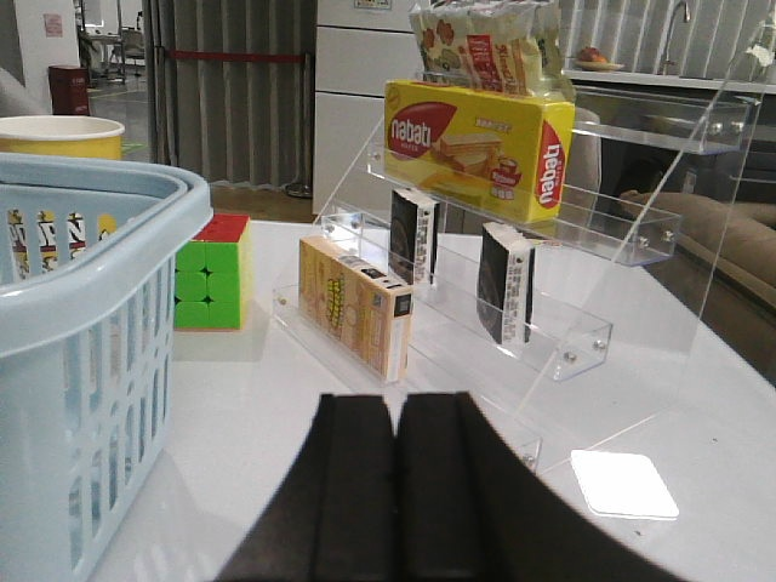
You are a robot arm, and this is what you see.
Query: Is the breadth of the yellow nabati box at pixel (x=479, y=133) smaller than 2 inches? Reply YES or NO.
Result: NO
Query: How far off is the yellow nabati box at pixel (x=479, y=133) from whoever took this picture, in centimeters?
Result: 48.5 centimeters
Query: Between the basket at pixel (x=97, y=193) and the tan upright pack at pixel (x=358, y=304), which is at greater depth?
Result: the tan upright pack
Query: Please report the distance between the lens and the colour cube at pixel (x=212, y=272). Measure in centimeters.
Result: 55.3 centimeters
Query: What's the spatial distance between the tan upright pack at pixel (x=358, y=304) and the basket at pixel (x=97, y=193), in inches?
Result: 8.6 inches
